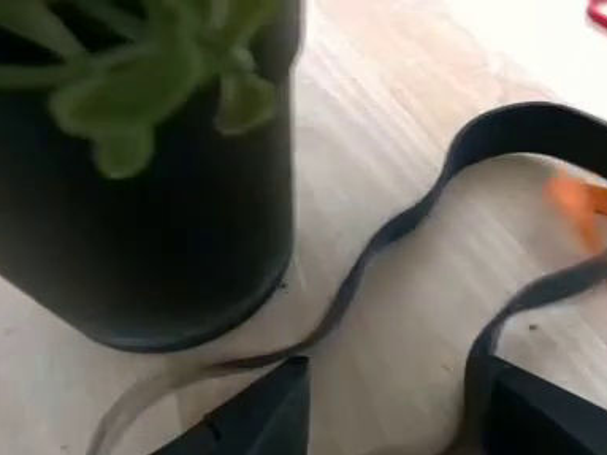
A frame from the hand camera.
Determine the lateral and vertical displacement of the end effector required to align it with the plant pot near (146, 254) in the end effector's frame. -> Move the gripper 4.4 cm to the left and 3.0 cm up.
